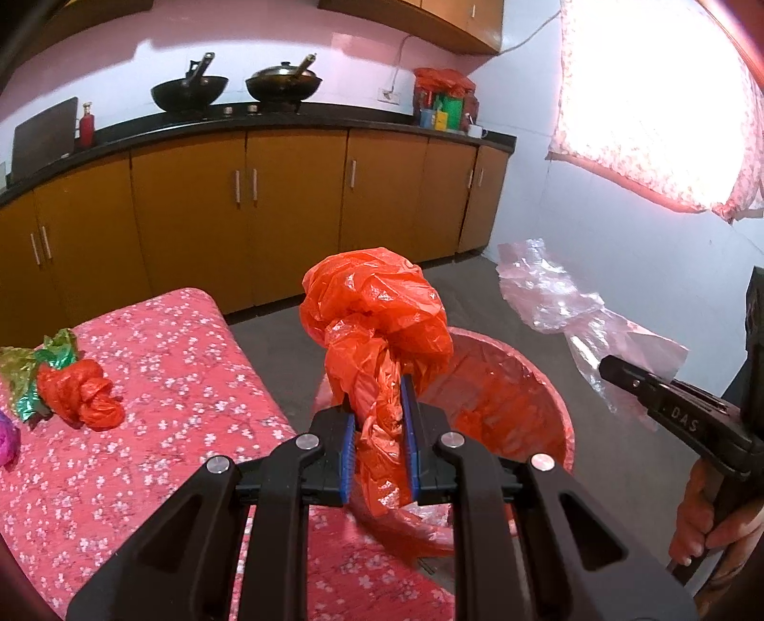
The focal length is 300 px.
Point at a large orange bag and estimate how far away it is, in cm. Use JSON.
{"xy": [370, 305], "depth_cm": 10.8}
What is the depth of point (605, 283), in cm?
132.9
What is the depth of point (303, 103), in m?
1.211
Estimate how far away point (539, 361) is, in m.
1.105
